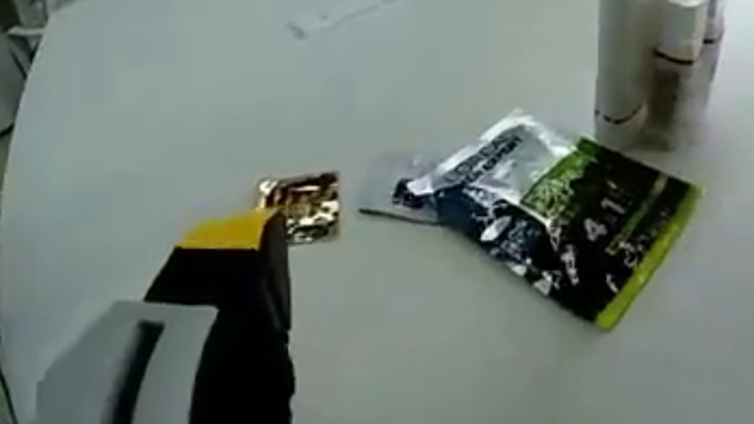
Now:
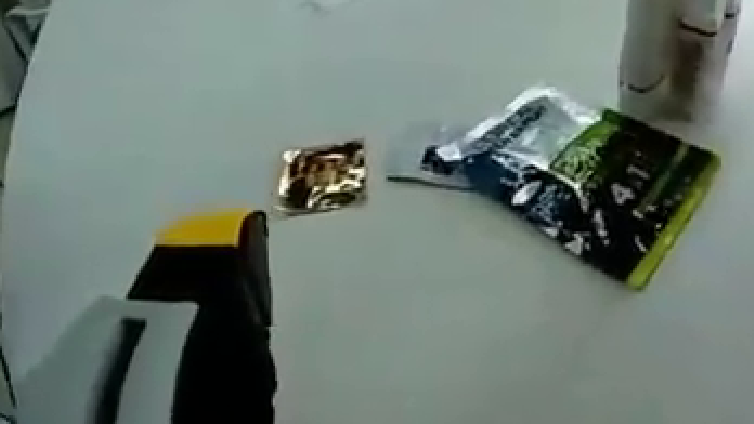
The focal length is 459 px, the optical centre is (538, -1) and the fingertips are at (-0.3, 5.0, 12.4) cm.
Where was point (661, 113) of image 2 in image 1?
[638, 143]
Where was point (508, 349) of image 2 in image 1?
[472, 387]
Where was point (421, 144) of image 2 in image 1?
[394, 176]
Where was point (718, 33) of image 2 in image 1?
[696, 60]
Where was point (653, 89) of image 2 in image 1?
[629, 120]
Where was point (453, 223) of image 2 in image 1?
[423, 260]
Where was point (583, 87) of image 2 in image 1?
[561, 115]
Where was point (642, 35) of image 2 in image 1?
[615, 64]
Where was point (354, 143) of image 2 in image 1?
[328, 175]
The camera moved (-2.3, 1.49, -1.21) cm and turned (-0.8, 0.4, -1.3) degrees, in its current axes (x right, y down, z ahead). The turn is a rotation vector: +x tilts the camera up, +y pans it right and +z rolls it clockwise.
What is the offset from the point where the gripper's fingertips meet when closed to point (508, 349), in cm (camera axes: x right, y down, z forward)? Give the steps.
Same point in image 1: (472, 387)
Lens distortion: too large to triangulate
Depth by eye ≈ 17.8 cm
Right of the camera ≈ -1.5 cm
Down from the camera ≈ 17.3 cm
Offset = (right, down, depth) − fingertips = (-1.5, 17.3, 17.8) − (-0.3, 5.0, 12.4) = (-1.2, 12.3, 5.4) cm
Between the fingers? no
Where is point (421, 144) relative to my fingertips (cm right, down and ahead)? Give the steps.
Same point in image 1: (394, 176)
Lens distortion: too large to triangulate
Depth by eye ≈ 31.1 cm
Right of the camera ≈ -8.3 cm
Down from the camera ≈ 10.4 cm
Offset = (right, down, depth) − fingertips = (-8.3, 10.4, 31.1) − (-0.3, 5.0, 12.4) = (-8.0, 5.4, 18.7) cm
Between the fingers? no
